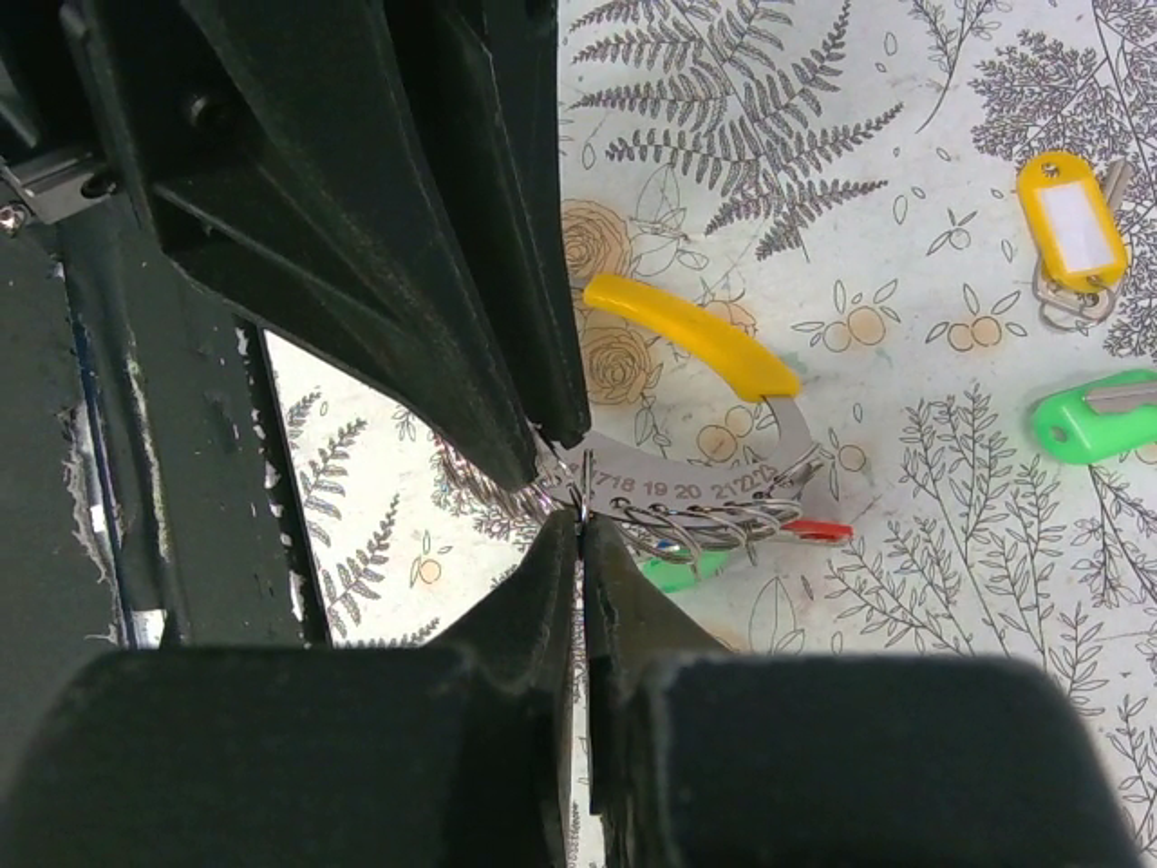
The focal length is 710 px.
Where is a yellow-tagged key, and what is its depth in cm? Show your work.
Position in the image: (1067, 208)
Endpoints: (1034, 237), (1108, 207)
Size in pixels = √((1108 - 1034)² + (237 - 207)²) = 80 px
True size ≈ 2.3 cm
Distance = focal length · true size / size in pixels = 710 · 2.3 / 80 = 20.4 cm
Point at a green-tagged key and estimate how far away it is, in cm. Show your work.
Position in the image: (1091, 424)
Endpoints: (1089, 385), (1112, 455)
Size in pixels = √((1112 - 1089)² + (455 - 385)²) = 74 px
True size ≈ 2.1 cm
Distance = focal length · true size / size in pixels = 710 · 2.1 / 74 = 20.1 cm
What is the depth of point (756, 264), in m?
0.232
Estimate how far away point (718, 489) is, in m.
0.151
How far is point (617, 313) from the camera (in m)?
0.226
